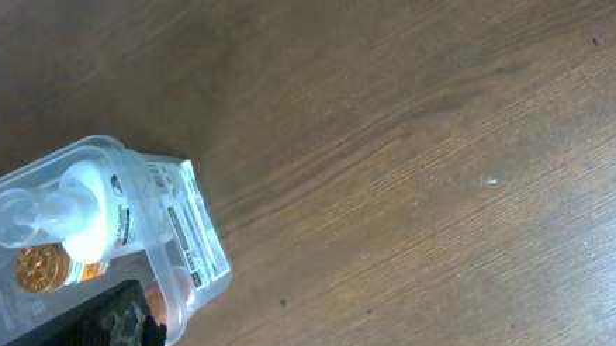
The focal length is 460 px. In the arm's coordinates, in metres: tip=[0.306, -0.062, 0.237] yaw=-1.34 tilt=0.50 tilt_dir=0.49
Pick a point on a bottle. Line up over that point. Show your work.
Bottle: pixel (47, 269)
Going straight down, the gripper lands at: (413, 205)
Offset right in the picture ~ -0.252 m
Offset up in the picture ~ -0.045 m
Picture right, in the arm's axes = (cos(yaw), sin(yaw)) = (cos(-1.34), sin(-1.34)) = (0.229, -0.973)
Picture up, in the arm's axes = (-sin(yaw), cos(yaw)) = (0.973, 0.229)
Move = offset right * picture right + offset up * picture up = -0.252 * (0.229, -0.973) + (-0.045) * (0.973, 0.229) = (-0.101, 0.235) m
New position = tip + move = (0.306, -0.062) + (-0.101, 0.235) = (0.205, 0.173) m
Distance to move = sqrt((-0.101)**2 + 0.235**2) = 0.256 m
Lined up before moving (within 0.02 m)? 0.256 >= 0.02, so no
